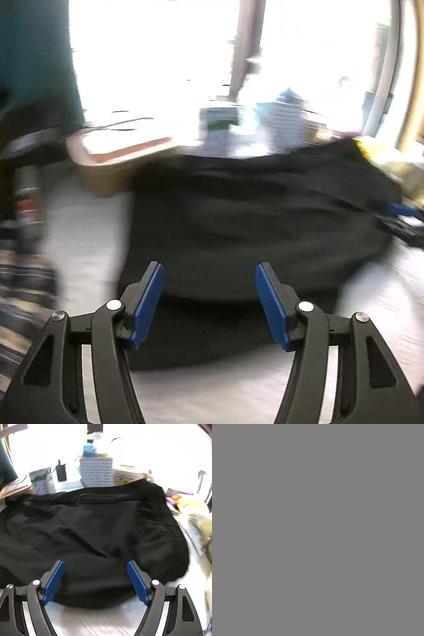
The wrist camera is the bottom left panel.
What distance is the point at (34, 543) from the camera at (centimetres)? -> Measured from the camera, the point at (34, 543) is 15.2 centimetres away.
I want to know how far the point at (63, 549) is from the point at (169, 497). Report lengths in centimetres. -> Between the point at (63, 549) and the point at (169, 497), the distance is 32.2 centimetres.
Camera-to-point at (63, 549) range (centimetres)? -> Along the camera's viewing axis, the point at (63, 549) is 14.8 centimetres out.
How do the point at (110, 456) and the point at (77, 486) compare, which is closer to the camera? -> From the camera's viewpoint, the closer of the point at (110, 456) and the point at (77, 486) is the point at (110, 456).
